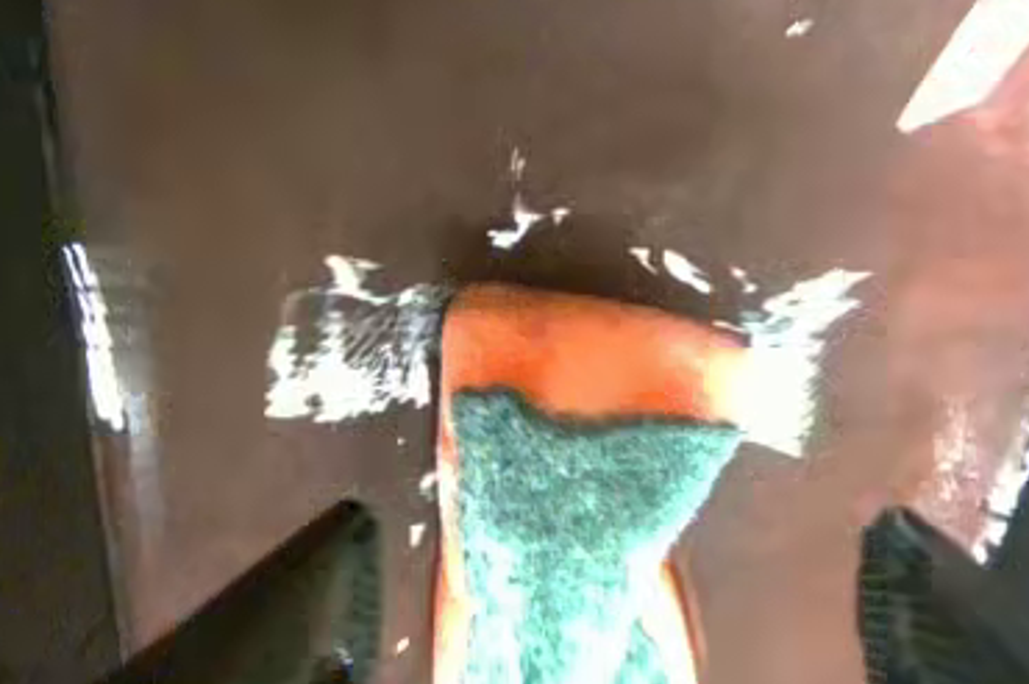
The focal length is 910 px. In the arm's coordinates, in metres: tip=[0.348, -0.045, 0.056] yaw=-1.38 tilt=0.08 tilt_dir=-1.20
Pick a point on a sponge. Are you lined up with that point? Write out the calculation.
Sponge: at (579, 476)
Spot straight below the gripper: (593, 324)
Error right in the picture ≈ -0.003 m
Error up in the picture ≈ -0.017 m
Picture right, in the arm's axes = (cos(yaw), sin(yaw)) = (cos(-1.38), sin(-1.38)) = (0.190, -0.982)
Picture up, in the arm's axes = (-sin(yaw), cos(yaw)) = (0.982, 0.190)
Move = error right * picture right + error up * picture up = -0.003 * (0.190, -0.982) + (-0.017) * (0.982, 0.190) = (-0.017, 0.000) m
Target = tip + move = (0.348, -0.045) + (-0.017, 0.000) = (0.331, -0.045) m
Length of the move = sqrt((-0.017)^2 + 0.000^2) = 0.017 m
Lined up (within 0.02 m)? 0.017 < 0.02, so yes
